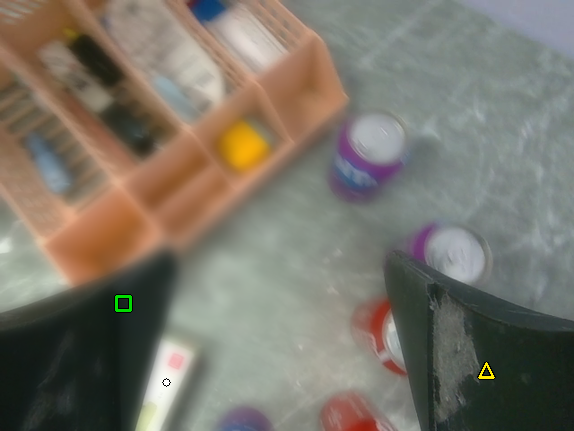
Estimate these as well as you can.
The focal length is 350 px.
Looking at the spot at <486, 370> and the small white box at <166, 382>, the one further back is the small white box at <166, 382>.
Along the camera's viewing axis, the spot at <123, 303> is 9.9 cm out.
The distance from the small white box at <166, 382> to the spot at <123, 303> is 27.0 cm.
